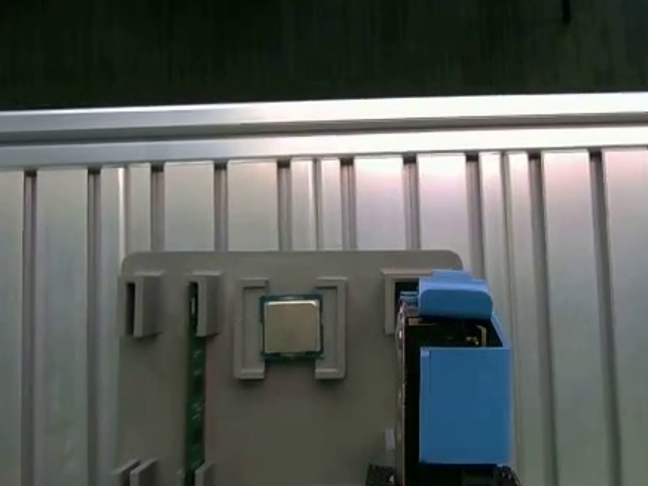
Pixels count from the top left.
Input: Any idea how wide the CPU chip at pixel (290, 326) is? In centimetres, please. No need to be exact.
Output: 3 cm.
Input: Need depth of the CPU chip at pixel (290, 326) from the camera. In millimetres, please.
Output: 340 mm.
